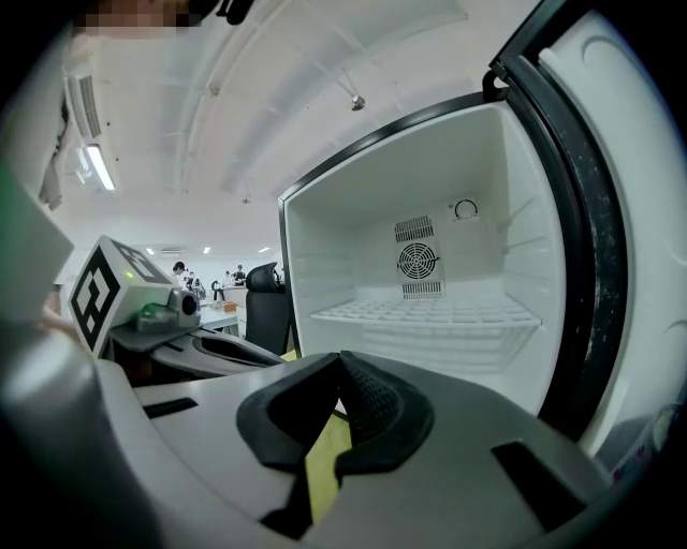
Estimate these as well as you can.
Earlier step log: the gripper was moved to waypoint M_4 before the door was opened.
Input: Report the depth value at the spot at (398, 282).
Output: 14.9 inches
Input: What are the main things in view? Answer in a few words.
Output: Open mini fridge, gripper, marker cube, office chair, people
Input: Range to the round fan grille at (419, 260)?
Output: 13.5 inches
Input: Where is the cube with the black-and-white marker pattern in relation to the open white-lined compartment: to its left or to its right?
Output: The marker cube is to the left of the open compartment.
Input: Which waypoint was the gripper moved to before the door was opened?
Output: Waypoint M_4
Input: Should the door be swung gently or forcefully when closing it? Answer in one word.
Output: Gently
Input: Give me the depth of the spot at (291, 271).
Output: 11.8 inches
